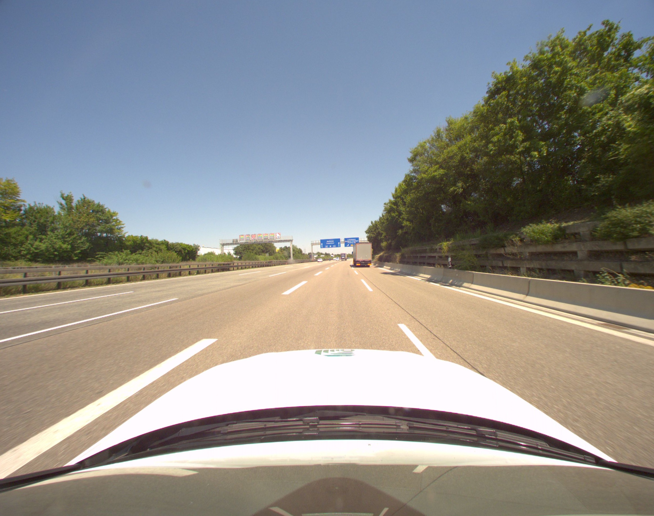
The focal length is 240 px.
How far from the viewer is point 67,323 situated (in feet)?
19.4

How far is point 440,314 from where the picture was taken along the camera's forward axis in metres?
6.54

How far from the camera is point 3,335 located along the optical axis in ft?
16.3

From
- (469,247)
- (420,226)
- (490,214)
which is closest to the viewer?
(469,247)

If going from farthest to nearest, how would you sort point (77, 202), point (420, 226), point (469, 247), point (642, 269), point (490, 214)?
point (77, 202) > point (420, 226) > point (490, 214) > point (469, 247) > point (642, 269)

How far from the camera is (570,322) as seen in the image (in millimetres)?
5566

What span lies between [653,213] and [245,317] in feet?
35.1

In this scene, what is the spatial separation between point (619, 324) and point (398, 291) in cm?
656

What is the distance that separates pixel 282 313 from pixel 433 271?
13297mm

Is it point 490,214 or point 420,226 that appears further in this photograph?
point 420,226

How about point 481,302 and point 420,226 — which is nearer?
point 481,302

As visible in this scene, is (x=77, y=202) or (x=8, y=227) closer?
(x=8, y=227)

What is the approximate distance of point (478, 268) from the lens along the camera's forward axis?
42.8 feet

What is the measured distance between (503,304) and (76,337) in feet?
35.9

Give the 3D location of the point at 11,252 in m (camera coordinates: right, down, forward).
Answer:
(-38.02, -0.44, 29.04)

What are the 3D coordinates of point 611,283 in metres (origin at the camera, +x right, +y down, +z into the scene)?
(7.51, 0.71, 6.57)

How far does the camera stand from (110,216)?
137 feet

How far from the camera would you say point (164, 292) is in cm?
1161

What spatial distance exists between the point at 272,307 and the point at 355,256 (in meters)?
35.8

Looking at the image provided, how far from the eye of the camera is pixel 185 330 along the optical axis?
539 cm

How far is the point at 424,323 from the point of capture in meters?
5.72

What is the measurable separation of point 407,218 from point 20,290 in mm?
32886

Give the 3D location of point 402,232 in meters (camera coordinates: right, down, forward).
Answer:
(10.01, -3.38, 34.35)
